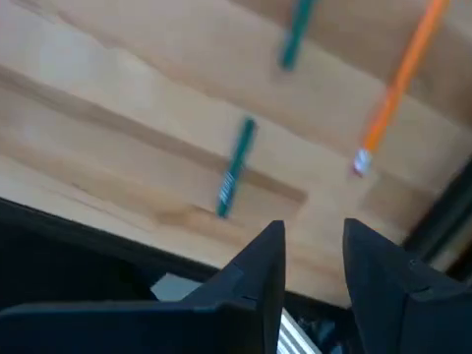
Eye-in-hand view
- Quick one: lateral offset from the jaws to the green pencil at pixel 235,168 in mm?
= left by 43
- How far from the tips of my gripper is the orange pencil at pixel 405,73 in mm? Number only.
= 130
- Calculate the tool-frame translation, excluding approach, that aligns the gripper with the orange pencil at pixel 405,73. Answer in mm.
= right by 63, then up by 48
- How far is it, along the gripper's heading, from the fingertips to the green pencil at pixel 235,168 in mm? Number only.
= 113
